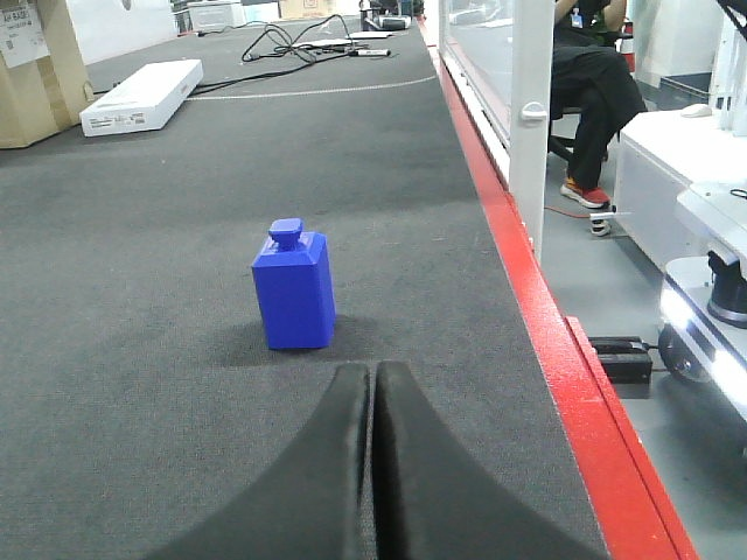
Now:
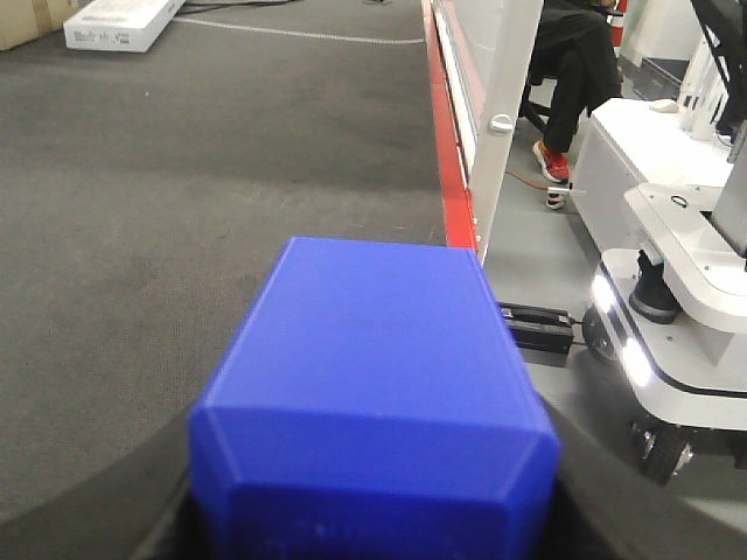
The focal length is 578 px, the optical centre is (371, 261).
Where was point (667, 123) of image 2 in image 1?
[703, 125]
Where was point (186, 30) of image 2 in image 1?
[199, 106]
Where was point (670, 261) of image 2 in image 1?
[745, 256]
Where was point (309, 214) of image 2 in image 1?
[338, 240]
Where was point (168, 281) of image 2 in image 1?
[188, 326]
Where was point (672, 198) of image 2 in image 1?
[732, 192]
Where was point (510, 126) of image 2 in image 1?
[544, 113]
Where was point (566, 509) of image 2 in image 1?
on the gripper
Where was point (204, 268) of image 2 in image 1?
[227, 308]
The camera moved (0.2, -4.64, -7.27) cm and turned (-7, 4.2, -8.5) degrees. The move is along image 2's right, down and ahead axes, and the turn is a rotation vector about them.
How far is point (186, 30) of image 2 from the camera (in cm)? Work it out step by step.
In image 1: (199, 106)
Lens distortion: small
Without the rotation = (199, 106) rotated by (7, -4.2, 8.5) degrees = (175, -7)
Parallax in y = -7 - 30 = -37 px
Pixels from centre = -7 - 261 = -268 px
Depth = (focal length * move down - pixels from centre * move ahead) / parallax = (578 * (-4.64) - (-268) * (-7.27)) / (-37) = (-2681.92 - 1948.36) / (-37) = -4630.28 / (-37) = 125.1 cm
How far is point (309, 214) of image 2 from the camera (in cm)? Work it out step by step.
In image 1: (338, 240)
Lens distortion: small
Without the rotation = (338, 240) rotated by (7, -4.2, 8.5) degrees = (304, 161)
Parallax in y = 161 - 214 = -53 px
Pixels from centre = 161 - 261 = -100 px
Depth = (focal length * move down - pixels from centre * move ahead) / parallax = (578 * (-4.64) - (-100) * (-7.27)) / (-53) = (-2681.92 - 727) / (-53) = -3408.92 / (-53) = 64.3 cm
